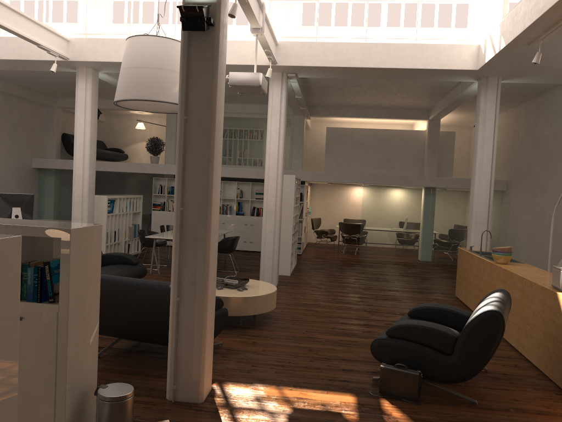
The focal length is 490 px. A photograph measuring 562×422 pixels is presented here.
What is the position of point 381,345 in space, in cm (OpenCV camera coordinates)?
(121, 162, 588)

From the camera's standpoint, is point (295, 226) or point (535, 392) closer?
point (535, 392)

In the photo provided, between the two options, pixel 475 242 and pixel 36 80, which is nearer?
pixel 475 242

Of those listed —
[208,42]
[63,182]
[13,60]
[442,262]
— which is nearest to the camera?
[208,42]

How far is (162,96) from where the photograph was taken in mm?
7969

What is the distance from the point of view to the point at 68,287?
158 inches

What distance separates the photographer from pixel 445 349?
5583mm

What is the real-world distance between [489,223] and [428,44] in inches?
163

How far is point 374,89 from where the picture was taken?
46.2ft

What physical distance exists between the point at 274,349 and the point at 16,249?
175 inches

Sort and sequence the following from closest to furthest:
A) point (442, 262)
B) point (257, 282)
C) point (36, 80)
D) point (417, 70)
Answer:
point (257, 282)
point (417, 70)
point (36, 80)
point (442, 262)

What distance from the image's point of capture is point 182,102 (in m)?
5.06

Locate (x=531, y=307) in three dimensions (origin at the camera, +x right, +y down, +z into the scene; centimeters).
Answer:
(364, 141, 708)

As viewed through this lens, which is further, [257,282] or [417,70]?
[417,70]

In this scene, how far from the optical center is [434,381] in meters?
5.62

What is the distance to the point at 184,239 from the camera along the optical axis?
5.12 metres

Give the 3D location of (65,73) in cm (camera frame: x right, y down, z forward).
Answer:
(-622, -397, 1406)

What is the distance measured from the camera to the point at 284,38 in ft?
37.8

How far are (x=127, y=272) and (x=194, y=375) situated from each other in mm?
4816

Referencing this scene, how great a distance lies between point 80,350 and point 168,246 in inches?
544

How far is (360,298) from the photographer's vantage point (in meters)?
10.8

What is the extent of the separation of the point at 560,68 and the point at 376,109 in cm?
791

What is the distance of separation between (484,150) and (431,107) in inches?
247
